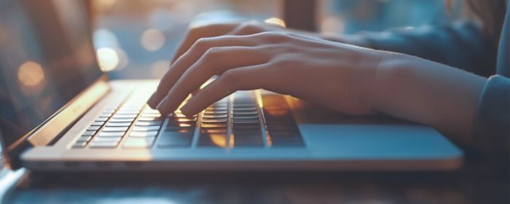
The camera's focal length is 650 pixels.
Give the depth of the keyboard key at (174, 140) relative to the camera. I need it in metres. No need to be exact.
~0.33 m
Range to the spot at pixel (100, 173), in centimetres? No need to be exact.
~31 cm
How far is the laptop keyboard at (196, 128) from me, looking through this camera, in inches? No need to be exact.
~14 in
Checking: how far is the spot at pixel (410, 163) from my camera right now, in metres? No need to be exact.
~0.30 m
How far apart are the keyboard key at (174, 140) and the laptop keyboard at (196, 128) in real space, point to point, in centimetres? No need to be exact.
~2 cm
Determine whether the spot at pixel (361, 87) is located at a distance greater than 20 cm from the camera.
yes
